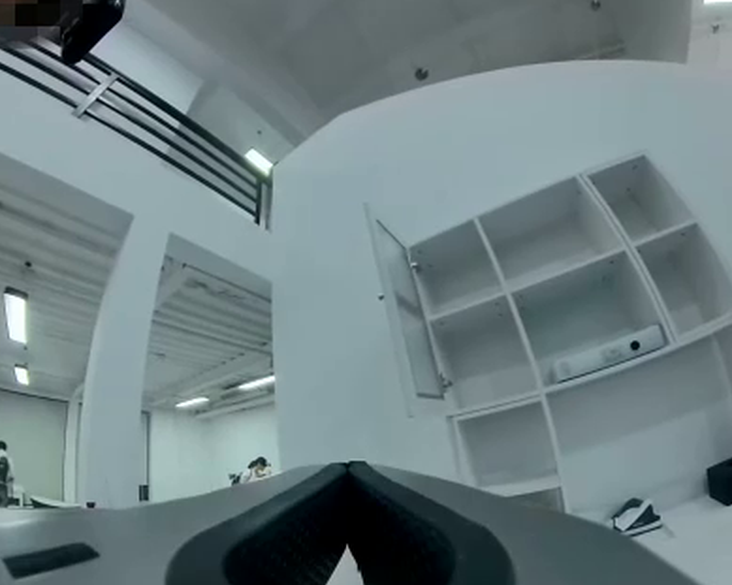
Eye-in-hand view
Does the cabinet door @ column 397, row 305 sit beyond the 1.2 feet mark from the camera? Return JSON.
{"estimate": true}

Could you check if the spot at pixel column 527, row 194 is closer to the camera than 2 feet? Return JSON.
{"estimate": false}

Which object, the spot at pixel column 130, row 192 or the spot at pixel column 258, row 142, has more distance to the camera? Return JSON.
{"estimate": "spot at pixel column 258, row 142"}

Report the depth value at the spot at pixel column 343, row 217. In feet, please. Return JSON.
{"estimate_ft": 5.8}

Compute the depth of the spot at pixel column 162, row 465 in camera coordinates. In feet, please. Return JSON.
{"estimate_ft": 15.5}

which of the spot at pixel column 384, row 330 and the spot at pixel column 268, row 290 does the camera see from farther away
Return JSON.
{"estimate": "spot at pixel column 268, row 290"}

